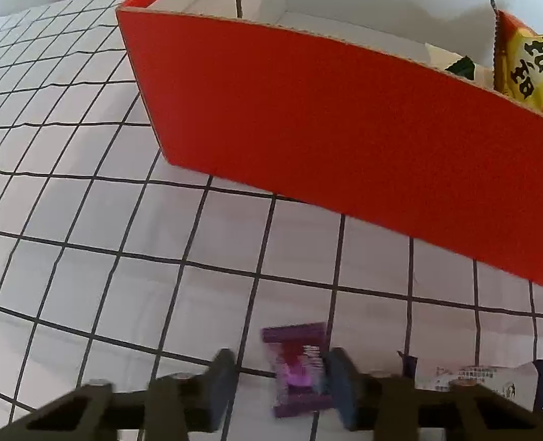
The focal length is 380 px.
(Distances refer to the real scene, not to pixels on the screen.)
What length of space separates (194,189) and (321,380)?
12.2 centimetres

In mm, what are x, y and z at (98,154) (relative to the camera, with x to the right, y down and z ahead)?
(-112, -45, 228)

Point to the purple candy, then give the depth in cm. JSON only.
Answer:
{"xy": [298, 371], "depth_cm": 15.3}

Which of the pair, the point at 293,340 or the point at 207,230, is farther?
the point at 207,230

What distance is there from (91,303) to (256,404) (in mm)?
97

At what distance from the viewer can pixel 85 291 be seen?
0.179 m

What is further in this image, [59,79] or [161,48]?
[59,79]

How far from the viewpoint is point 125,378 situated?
0.513 feet

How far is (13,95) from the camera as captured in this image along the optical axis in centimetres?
27.7

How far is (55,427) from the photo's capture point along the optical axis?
0.070m

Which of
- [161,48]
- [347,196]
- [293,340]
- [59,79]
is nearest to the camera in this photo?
[161,48]

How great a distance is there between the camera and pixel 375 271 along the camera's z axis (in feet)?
0.598

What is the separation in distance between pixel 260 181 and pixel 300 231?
34 mm

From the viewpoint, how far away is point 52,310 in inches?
6.85

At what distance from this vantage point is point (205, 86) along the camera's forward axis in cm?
14.9

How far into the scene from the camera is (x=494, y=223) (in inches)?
5.88

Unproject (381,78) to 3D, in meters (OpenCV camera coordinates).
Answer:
(0.034, -0.046, 0.112)

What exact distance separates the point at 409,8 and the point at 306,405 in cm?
29.9
